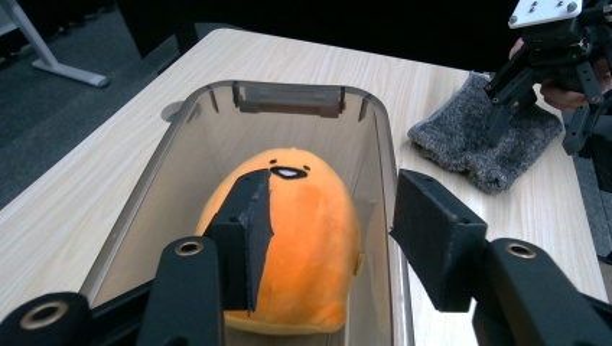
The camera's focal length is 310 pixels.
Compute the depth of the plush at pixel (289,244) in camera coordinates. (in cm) around 20cm
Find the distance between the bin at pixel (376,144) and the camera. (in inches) around 9in
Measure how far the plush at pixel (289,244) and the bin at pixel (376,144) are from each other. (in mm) around 95mm
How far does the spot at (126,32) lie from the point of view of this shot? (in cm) around 201cm
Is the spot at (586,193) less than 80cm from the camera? no
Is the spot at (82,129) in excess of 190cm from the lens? no
